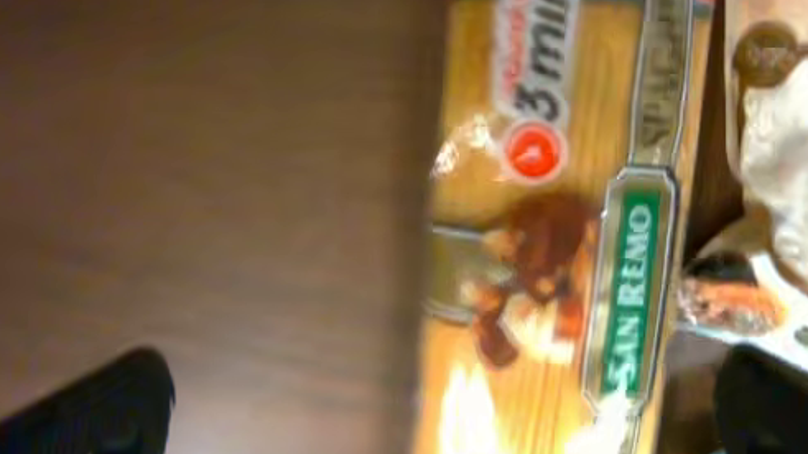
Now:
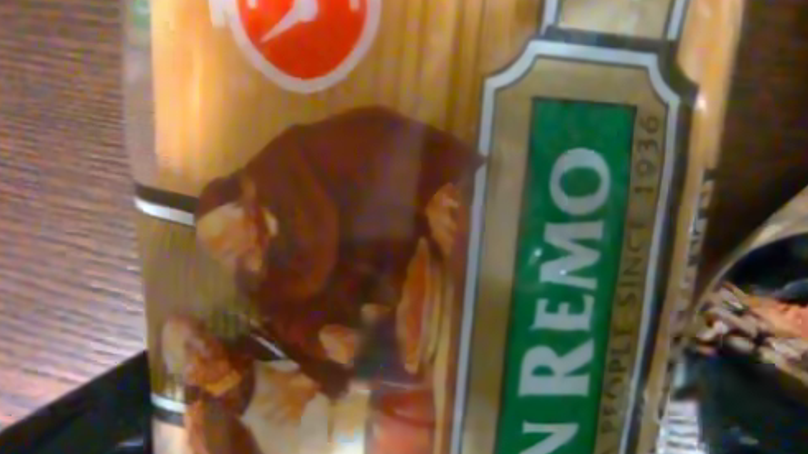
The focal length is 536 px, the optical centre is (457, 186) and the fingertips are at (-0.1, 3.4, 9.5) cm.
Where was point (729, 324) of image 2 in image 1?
[692, 299]
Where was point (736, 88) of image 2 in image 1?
[694, 185]
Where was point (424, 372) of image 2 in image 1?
[580, 295]
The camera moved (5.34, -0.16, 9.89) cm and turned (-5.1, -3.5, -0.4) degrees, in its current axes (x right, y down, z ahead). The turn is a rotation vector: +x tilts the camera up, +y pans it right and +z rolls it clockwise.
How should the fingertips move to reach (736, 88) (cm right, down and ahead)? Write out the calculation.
In image 1: (694, 185)
Lens distortion: small
With the camera's turn undone = (694, 185) rotated by (5.1, 3.5, 0.4) degrees = (736, 138)
Parallax in y = 138 − 88 = 50 px
Pixels from centre = 138 − 186 = -48 px
Depth = (focal length × move down − pixels from centre × move ahead) / parallax = (536 × (-0.16) − (-48) × 9.89) / 50 = (-85.76 − (-474.72)) / 50 = 388.96 / 50 = 7.8 cm
Right of the camera = (x − centre x) × depth / focal length = (736 − 457) × 7.8 / 536 = 4.1 cm
Down from the camera = (y − centre y) × depth / focal length = (88 − 186) × 7.8 / 536 = -1.4 cm
From the fingertips = (right, down, depth) − fingertips = (4.1, -1.4, 7.8) − (-0.1, 3.4, 9.5) = (4.2, -4.8, -1.7) cm
Between the fingers? no
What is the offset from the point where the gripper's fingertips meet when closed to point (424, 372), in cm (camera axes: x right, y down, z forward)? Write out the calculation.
In image 1: (580, 295)
Lens distortion: small
With the camera's turn undone = (580, 295) rotated by (5.1, 3.5, 0.4) degrees = (612, 248)
Parallax in x = 612 − 424 = 188 px
Pixels from centre = 612 − 457 = 155 px
Depth = (focal length × move right − pixels from centre × move ahead) / parallax = (536 × 5.34 − 155 × 9.89) / 188 = (2862.24 − 1532.95) / 188 = 1329.29 / 188 = 7.1 cm
Right of the camera = (x − centre x) × depth / focal length = (424 − 457) × 7.1 / 536 = -0.4 cm
Down from the camera = (y − centre y) × depth / focal length = (372 − 186) × 7.1 / 536 = 2.5 cm
From the fingertips = (right, down, depth) − fingertips = (-0.4, 2.5, 7.1) − (-0.1, 3.4, 9.5) = (-0.3, -0.9, -2.4) cm
Between the fingers? no
